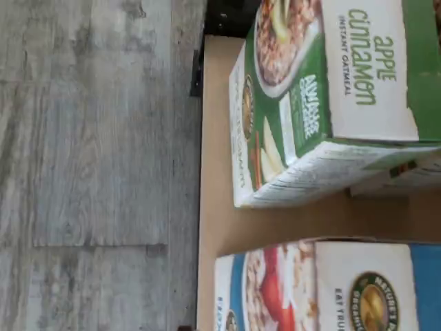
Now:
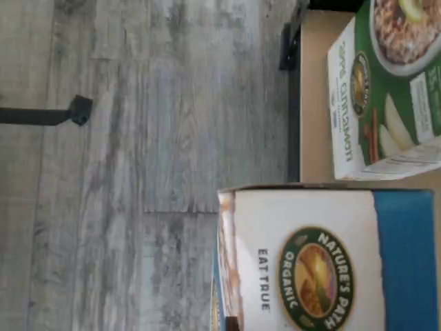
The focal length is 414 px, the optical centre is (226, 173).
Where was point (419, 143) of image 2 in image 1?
[287, 166]
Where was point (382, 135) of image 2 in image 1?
[262, 159]
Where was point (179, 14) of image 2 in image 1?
[86, 37]
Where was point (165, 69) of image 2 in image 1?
[67, 93]
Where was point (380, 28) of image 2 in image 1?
[260, 50]
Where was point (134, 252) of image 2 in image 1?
[20, 292]
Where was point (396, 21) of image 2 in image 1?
[270, 42]
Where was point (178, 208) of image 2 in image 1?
[73, 242]
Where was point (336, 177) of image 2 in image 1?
[235, 205]
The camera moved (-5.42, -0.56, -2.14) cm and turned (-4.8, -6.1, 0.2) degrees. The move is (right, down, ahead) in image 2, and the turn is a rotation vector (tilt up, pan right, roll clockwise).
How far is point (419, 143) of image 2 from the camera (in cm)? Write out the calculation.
Match in image 1: (287, 166)
Lens distortion: small
Without the rotation = (287, 166) rotated by (4.8, 6.1, -0.2) degrees = (333, 130)
Disparity in x = 333 − 419 = -86 px
Pixels from centre = 333 − 226 = 107 px
Depth = (focal length × move right − pixels from centre × move ahead) ÷ disparity = (414 × (-5.42) − 107 × (-2.14)) ÷ (-86) = (-2243.88 − (-228.98)) ÷ (-86) = -2014.9 ÷ (-86) = 23.4 cm
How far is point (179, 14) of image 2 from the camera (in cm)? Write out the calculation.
Match in image 1: (86, 37)
Lens distortion: small
Without the rotation = (86, 37) rotated by (4.8, 6.1, -0.2) degrees = (130, 3)
Disparity in x = 130 − 179 = -49 px
Pixels from centre = 130 − 226 = -96 px
Depth = (focal length × move right − pixels from centre × move ahead) ÷ disparity = (414 × (-5.42) − (-96) × (-2.14)) ÷ (-49) = (-2243.88 − 205.44) ÷ (-49) = -2449.32 ÷ (-49) = 50.0 cm
